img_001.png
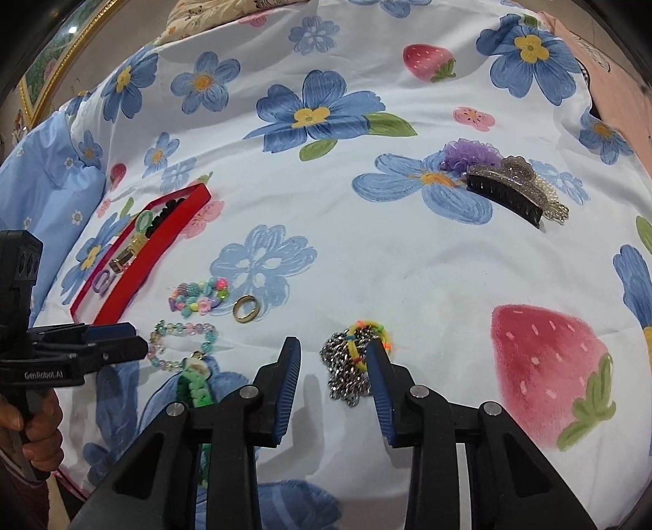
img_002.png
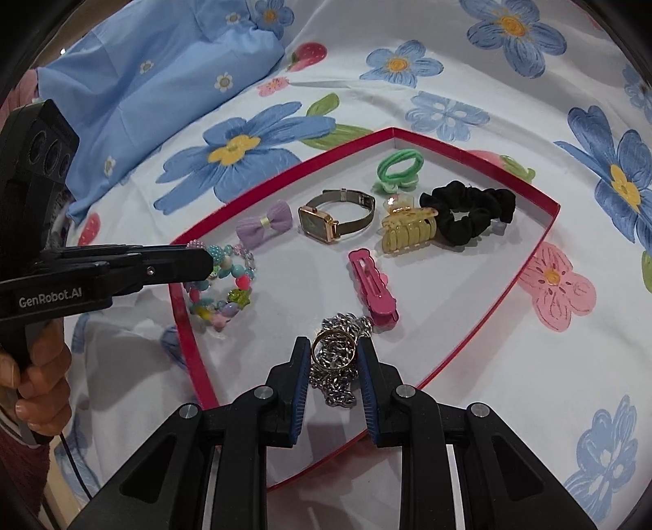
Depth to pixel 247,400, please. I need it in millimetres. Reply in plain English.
The camera depth at pixel 247,400 is 73 mm.

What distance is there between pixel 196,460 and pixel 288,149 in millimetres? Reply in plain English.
A string stretched from pixel 196,460 to pixel 288,149 would measure 309 mm.

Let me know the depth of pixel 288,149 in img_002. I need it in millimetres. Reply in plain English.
Seen from the camera, pixel 288,149 in img_002 lies at a depth of 275 mm.

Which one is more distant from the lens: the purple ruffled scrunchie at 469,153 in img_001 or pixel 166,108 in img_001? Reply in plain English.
Between the purple ruffled scrunchie at 469,153 in img_001 and pixel 166,108 in img_001, the one lying at greater depth is pixel 166,108 in img_001.

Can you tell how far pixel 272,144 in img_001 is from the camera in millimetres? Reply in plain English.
Pixel 272,144 in img_001 sits 390 mm from the camera.

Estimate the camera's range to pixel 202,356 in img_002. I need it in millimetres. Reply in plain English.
In camera coordinates, pixel 202,356 in img_002 has a depth of 151 mm.

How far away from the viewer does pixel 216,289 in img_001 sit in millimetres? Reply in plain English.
The camera is separated from pixel 216,289 in img_001 by 214 mm.

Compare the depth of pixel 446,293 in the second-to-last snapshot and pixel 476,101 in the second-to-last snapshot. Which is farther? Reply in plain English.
Of pixel 446,293 in the second-to-last snapshot and pixel 476,101 in the second-to-last snapshot, the one sitting further away is pixel 476,101 in the second-to-last snapshot.

